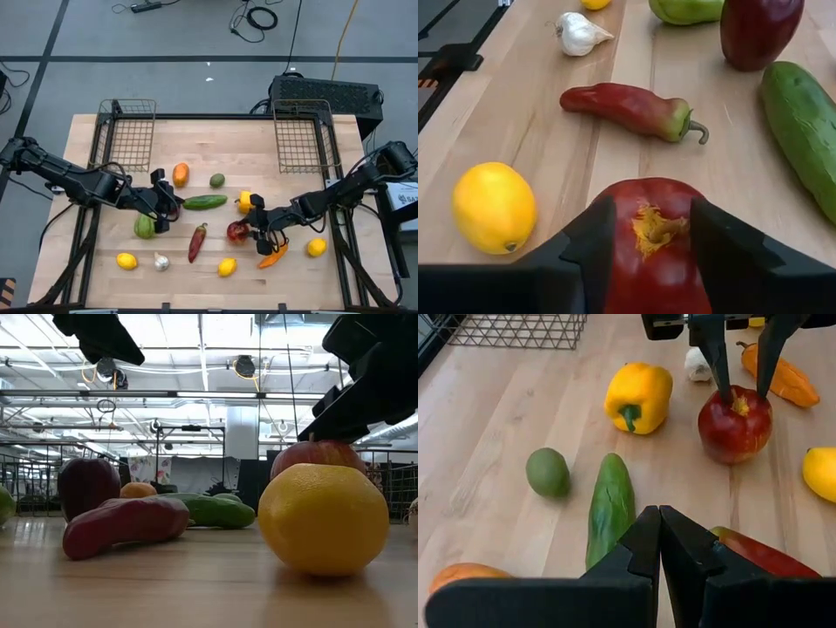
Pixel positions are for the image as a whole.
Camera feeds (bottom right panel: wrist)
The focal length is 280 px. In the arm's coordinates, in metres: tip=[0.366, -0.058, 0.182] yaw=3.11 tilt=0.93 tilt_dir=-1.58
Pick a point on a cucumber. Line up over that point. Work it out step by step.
Cucumber: pixel (610, 502)
Spot straight below the gripper: (648, 603)
Gap right in the image ≈ -0.036 m
Gap up in the image ≈ 0.085 m
Image right, in the arm's axes = (cos(yaw), sin(yaw)) = (cos(3.11), sin(3.11)) = (-1.000, 0.032)
Image up, in the arm's axes = (-sin(yaw), cos(yaw)) = (-0.032, -1.000)
Move = gap right × image right + gap up × image up = -0.036 × (-1.000, 0.032) + 0.085 × (-0.032, -1.000) = (0.033, -0.086) m
Goal = tip + move = (0.366, -0.058) + (0.033, -0.086) = (0.399, -0.144) m
Length of the move = √(0.033² + (-0.086)²) = 0.092 m
Lined up before the move (within 0.02 m)? 0.092 ≥ 0.02, so no
